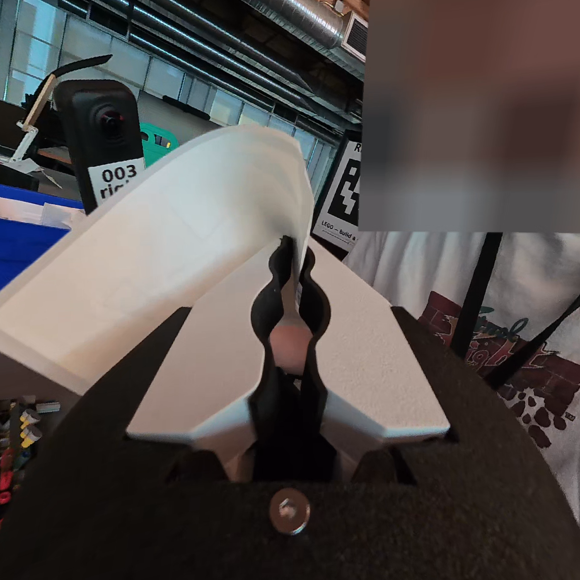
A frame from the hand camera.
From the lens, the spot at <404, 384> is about 75 millimeters away.
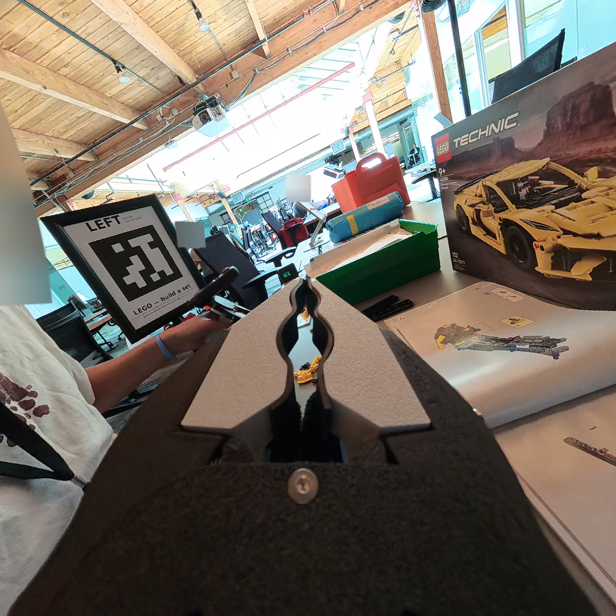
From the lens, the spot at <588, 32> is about 3184 millimeters away.
